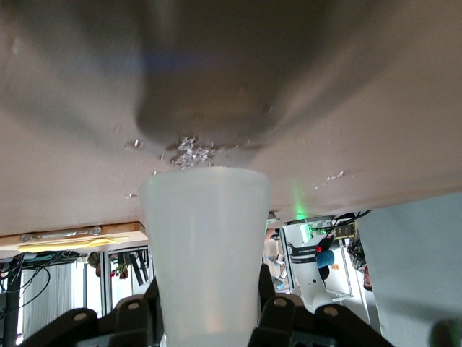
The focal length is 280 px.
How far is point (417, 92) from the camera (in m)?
0.134
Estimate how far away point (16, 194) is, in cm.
21.6
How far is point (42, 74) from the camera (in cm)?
8.6
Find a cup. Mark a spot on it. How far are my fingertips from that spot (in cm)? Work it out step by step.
Where the fingertips would meet: pixel (214, 276), depth: about 16.4 cm
Cup: pixel (206, 213), depth: about 11.2 cm
Forward = object depth - fingertip depth = 11.2 - 16.4 = -5.2 cm
Right of the fingertips: about 0.0 cm
Down from the fingertips: about -4.4 cm
Straight-line distance = sqrt(forward^2 + right^2 + down^2) = sqrt((-5.2)^2 + 0.0^2 + (-4.4)^2) = 6.8 cm
